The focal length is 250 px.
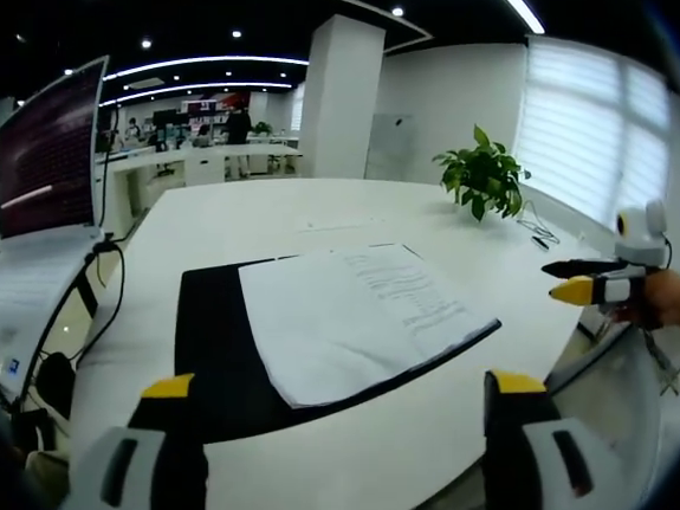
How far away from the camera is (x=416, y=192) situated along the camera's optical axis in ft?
4.02

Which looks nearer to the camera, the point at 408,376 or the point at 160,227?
the point at 408,376

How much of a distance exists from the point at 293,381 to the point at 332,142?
2.92m

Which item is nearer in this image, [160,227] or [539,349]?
[539,349]

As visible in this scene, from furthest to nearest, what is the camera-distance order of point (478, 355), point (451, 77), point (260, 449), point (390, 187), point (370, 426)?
1. point (451, 77)
2. point (390, 187)
3. point (478, 355)
4. point (370, 426)
5. point (260, 449)

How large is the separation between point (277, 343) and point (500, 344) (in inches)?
13.27

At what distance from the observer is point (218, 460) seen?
0.15 m

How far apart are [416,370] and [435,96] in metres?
3.49

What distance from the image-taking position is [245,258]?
0.46m

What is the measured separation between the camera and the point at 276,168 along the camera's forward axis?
15.837ft

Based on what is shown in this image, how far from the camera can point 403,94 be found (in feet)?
10.21

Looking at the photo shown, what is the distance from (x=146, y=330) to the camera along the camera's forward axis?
0.26m

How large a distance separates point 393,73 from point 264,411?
174.70 inches

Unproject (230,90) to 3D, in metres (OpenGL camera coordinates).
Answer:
(-3.217, 4.832, -5.597)

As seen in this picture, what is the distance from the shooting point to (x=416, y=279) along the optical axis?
0.45 m

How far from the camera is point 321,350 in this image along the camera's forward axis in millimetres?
286

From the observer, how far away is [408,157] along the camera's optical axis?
10.722ft

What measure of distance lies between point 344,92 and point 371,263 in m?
2.79

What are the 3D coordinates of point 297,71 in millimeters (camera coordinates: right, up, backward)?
(-1147, 4898, -5255)

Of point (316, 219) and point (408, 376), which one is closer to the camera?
point (408, 376)

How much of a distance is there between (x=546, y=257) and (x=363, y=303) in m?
0.82

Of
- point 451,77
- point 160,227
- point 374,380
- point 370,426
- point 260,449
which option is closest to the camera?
point 260,449

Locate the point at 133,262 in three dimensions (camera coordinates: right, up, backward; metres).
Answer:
(-0.441, -0.010, -0.394)
